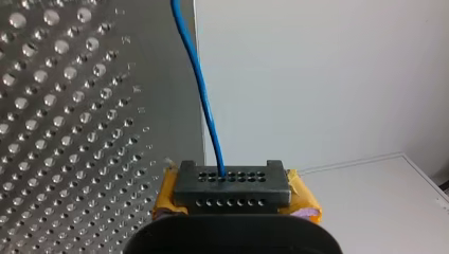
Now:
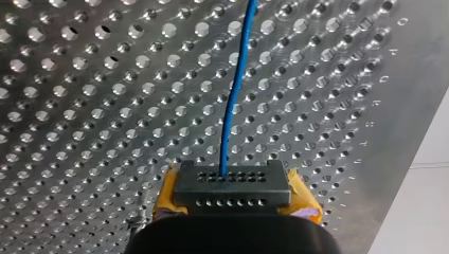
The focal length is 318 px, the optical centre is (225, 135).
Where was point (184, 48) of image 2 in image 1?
out of view
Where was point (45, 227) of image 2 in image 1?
out of view
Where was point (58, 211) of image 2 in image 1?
out of view
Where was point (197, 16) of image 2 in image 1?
out of view
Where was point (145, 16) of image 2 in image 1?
out of view
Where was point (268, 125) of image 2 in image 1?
[75, 204]
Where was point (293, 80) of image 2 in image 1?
[80, 173]
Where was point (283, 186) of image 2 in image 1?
on the gripper
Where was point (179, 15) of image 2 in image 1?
out of view
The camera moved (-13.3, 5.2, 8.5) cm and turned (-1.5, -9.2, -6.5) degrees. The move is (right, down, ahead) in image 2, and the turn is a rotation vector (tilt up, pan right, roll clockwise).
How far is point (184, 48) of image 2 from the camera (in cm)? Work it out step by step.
Same point in image 1: out of view, so can't triangulate
Depth ≈ 20.3 cm
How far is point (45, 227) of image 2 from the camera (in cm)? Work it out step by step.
Same point in image 1: out of view, so can't triangulate
Depth ≈ 31.7 cm
